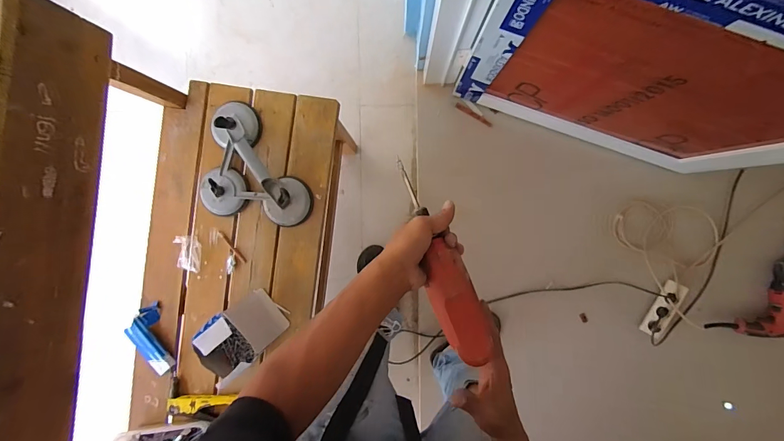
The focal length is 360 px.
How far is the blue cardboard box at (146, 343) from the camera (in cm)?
83.6
